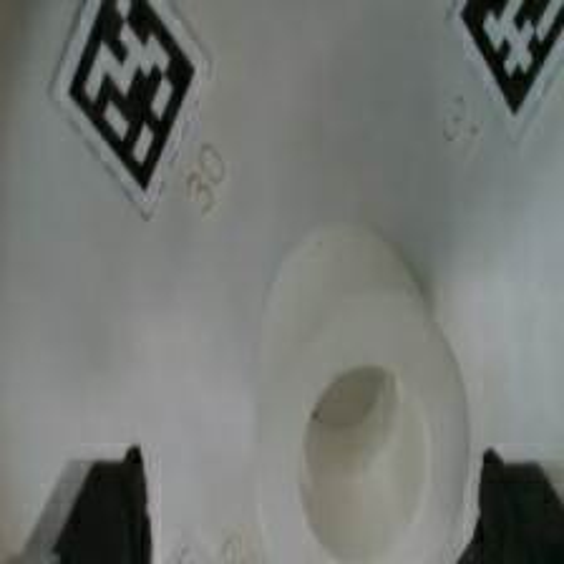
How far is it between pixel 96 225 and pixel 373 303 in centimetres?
6.4

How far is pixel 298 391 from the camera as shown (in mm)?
72

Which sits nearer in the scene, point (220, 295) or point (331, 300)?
point (331, 300)

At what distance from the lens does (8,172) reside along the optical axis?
90 millimetres

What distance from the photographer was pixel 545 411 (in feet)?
0.354

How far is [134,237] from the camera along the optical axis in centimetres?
9.3

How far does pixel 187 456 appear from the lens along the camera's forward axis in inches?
4.14

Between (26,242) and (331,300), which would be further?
(26,242)

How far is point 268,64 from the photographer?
0.285ft

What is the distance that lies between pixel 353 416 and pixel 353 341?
0.112 feet

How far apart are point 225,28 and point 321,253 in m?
0.034

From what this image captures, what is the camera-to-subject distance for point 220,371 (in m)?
0.101

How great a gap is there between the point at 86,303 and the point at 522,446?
0.116 meters

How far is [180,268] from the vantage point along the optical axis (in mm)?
94

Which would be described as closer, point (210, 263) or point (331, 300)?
point (331, 300)

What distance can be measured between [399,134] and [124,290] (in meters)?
0.068

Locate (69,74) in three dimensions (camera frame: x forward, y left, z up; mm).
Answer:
(86, 47, 25)

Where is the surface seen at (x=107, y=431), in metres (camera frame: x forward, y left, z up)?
(0.101, 0.045, -0.022)

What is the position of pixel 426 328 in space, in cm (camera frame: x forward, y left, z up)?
(7.2, -2.5, -0.5)

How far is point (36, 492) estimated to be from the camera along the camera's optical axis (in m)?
0.105
